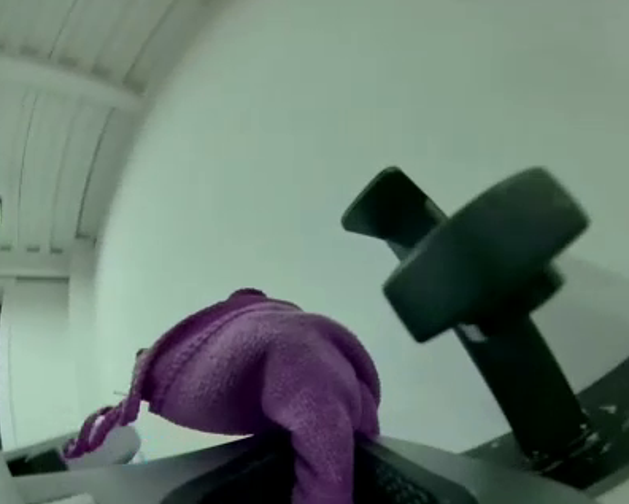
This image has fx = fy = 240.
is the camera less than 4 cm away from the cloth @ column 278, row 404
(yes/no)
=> No.
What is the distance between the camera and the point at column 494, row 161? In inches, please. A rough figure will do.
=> Roughly 7 in.
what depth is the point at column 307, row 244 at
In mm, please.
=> Roughly 286 mm.
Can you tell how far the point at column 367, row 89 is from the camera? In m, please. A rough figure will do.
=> Roughly 0.27 m.
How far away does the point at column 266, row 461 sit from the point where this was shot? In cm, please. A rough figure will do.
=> Roughly 6 cm.
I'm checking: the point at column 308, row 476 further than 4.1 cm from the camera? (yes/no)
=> Yes.
